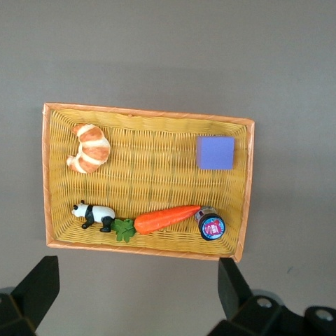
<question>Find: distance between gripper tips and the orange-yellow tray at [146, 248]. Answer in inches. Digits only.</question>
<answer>15.4</answer>
